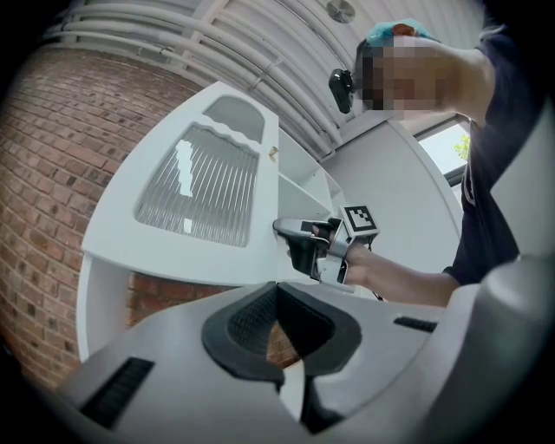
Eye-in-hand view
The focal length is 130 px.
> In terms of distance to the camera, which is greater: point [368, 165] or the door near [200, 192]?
point [368, 165]
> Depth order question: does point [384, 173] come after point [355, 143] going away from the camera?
no
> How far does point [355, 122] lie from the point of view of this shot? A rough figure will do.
48 inches
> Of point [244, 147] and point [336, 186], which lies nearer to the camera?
point [244, 147]
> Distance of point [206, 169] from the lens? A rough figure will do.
9 inches
